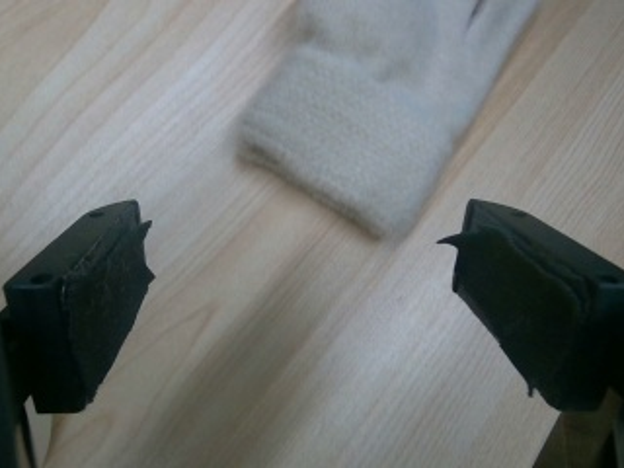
I want to know how far the point at (582, 381) is from the point at (365, 242). In millimeters, please.
=> about 100 mm
I want to know how far the point at (258, 314) is from the point at (455, 439). In millimeters, please.
=> about 84 mm
I want to know how far the point at (467, 338) is from the point at (316, 377). In millimeters, please.
=> about 61 mm
Let me know the depth of the point at (365, 242). In millimeters, please.
=> about 170 mm
